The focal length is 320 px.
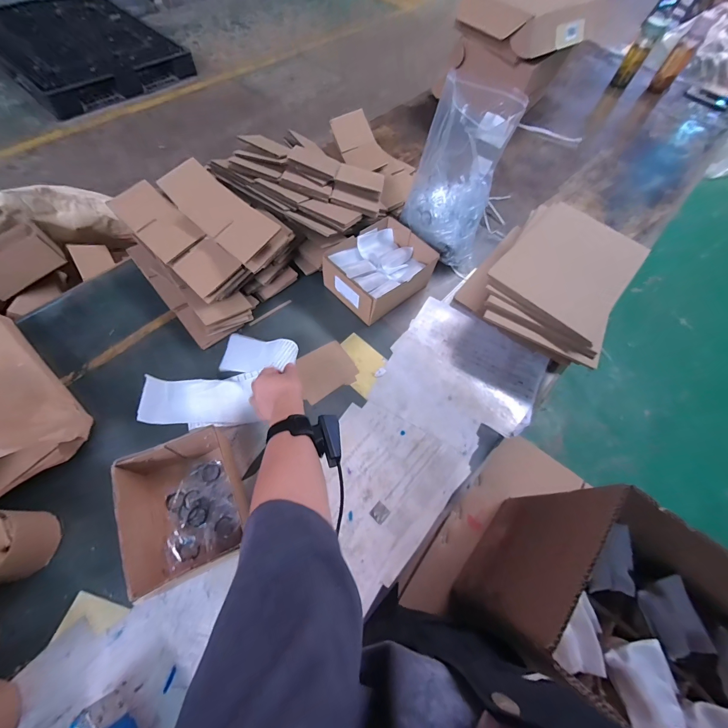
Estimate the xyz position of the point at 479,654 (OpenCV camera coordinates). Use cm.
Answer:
(14.1, 35.4, 39.6)

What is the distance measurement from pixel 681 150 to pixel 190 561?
1.756m

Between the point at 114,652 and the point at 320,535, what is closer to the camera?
the point at 320,535

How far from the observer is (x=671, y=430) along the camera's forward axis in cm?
151.1

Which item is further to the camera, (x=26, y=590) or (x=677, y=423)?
(x=677, y=423)

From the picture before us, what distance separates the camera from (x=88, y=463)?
1.774 ft

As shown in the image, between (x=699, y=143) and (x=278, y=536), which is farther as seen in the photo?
(x=699, y=143)

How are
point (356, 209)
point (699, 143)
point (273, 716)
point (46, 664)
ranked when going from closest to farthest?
point (273, 716), point (46, 664), point (356, 209), point (699, 143)

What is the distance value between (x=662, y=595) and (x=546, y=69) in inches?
56.37

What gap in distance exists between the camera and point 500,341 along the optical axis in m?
0.693

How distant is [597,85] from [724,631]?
5.358 ft

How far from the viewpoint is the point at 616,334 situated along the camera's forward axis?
1645 millimetres

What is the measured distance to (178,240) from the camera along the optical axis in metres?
0.630

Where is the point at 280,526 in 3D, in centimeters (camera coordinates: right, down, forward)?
(-7.3, 14.2, 28.4)

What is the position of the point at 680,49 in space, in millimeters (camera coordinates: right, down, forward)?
(1134, -1130, 1163)

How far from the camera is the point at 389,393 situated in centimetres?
63.0

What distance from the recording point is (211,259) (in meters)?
0.614

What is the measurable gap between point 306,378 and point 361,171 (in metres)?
0.482

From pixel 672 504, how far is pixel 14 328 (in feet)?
7.603

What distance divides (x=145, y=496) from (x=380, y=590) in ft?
1.300

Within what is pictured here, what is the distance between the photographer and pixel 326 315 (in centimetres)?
70.3

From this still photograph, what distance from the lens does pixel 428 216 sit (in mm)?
715

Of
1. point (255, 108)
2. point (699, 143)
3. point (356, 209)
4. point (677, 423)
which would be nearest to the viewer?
point (356, 209)
